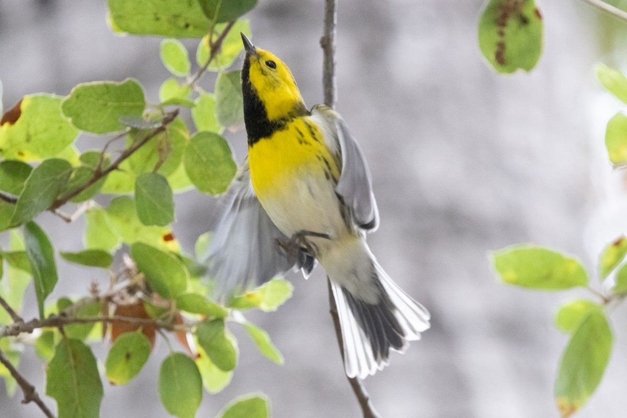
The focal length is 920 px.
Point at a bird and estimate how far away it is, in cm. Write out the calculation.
Location: (308, 216)
Edges: (243, 35), (379, 369)
Apparent size = √((379 − 243)² + (369 − 35)²) = 361 px
Real size ≈ 13.1 cm
Distance = focal length × real size ÷ apparent size = 920 × 13.1 ÷ 361 = 33.4 cm
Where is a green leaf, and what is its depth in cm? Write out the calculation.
Location: (537, 268)
Edges: (493, 260), (586, 277)
Apparent size = √((586 − 493)² + (277 − 260)²) = 95 px
Real size ≈ 3.0 cm
Distance = focal length × real size ÷ apparent size = 920 × 3.0 ÷ 95 = 29.1 cm
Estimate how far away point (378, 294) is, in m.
0.364
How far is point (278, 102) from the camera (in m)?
0.340
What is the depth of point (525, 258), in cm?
29.2
